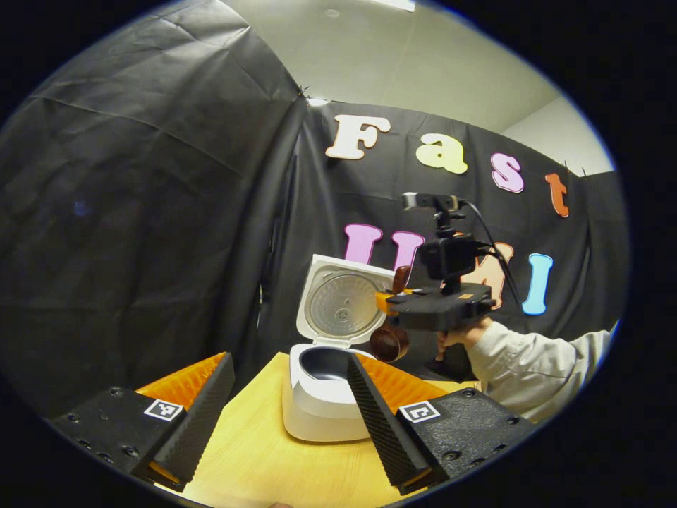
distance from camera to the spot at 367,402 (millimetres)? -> ~94 millimetres
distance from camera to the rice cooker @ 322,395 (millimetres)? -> ~306 millimetres
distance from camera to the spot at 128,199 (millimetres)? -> ~236 millimetres
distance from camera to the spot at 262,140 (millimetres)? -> ~646 millimetres
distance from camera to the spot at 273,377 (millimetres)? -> ~538 millimetres
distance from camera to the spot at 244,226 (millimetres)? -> ~700 millimetres
